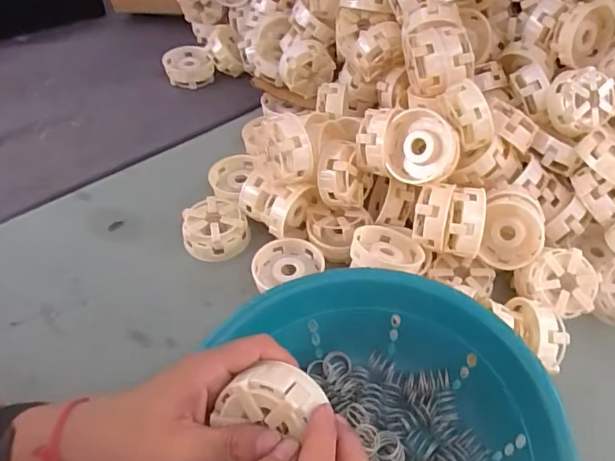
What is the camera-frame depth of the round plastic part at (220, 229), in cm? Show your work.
Opposite edges: (181, 230), (250, 230)
Actual span across the view ≈ 7.1 cm
Span in the image = 250 - 181 = 69 px
Focal length ≈ 510 px
Distance = focal length · actual span / span in the image = 510 · 7.1 / 69 = 52.5 cm
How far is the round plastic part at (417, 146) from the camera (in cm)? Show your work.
Opposite edges: (421, 108), (421, 186)
Actual span across the view ≈ 7.3 cm
Span in the image = 186 - 108 = 78 px
Distance = focal length · actual span / span in the image = 510 · 7.3 / 78 = 47.7 cm
